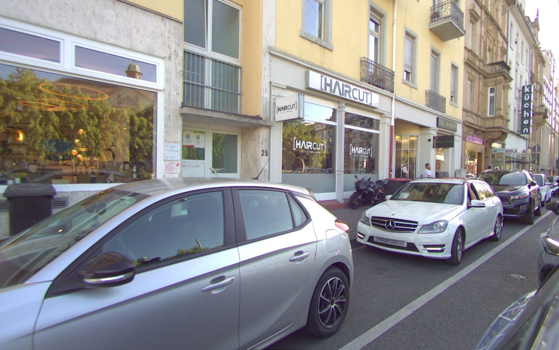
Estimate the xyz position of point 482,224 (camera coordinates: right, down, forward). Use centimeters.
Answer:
(407, 99, 569)

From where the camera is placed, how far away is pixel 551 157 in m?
45.9

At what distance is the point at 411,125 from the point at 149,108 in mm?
13205

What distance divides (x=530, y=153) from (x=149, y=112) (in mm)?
38525

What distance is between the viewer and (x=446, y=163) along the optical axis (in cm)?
1790

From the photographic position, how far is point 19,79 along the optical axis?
7.52 m

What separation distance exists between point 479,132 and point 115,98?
22358 millimetres

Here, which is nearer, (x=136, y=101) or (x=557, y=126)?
(x=136, y=101)

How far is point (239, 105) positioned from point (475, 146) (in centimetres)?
1843

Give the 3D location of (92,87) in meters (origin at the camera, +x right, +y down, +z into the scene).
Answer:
(-3.80, -1.68, 5.99)

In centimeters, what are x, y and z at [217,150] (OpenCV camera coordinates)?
(-194, -68, 959)

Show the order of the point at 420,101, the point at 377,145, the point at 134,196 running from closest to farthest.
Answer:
the point at 134,196
the point at 377,145
the point at 420,101

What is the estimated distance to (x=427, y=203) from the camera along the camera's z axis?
5440 mm

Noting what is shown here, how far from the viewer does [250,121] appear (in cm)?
732

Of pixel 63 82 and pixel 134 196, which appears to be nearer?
pixel 134 196

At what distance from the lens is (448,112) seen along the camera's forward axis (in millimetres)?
15999

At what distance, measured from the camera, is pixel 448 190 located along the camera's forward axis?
718 centimetres

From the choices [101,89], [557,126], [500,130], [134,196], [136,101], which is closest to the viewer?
[134,196]

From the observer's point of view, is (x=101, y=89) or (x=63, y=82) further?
(x=101, y=89)

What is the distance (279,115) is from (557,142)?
68.8m

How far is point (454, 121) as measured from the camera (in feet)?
55.1

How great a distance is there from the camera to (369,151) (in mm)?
11507

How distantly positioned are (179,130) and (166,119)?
35 centimetres
